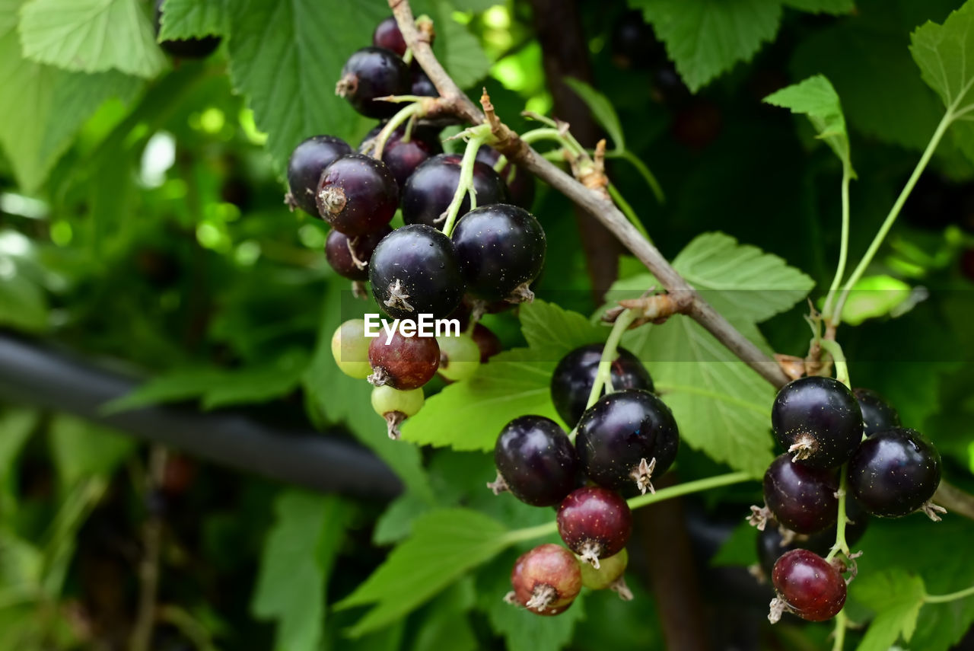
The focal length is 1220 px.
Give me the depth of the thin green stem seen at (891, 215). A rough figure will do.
6 inches or so.

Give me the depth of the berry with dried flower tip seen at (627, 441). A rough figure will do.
5 inches or so.

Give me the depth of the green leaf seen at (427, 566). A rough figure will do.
8 inches or so.

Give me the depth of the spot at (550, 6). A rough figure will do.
9 inches or so.

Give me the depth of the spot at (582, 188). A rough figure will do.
6 inches or so.

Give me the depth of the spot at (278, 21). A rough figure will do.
7 inches or so.

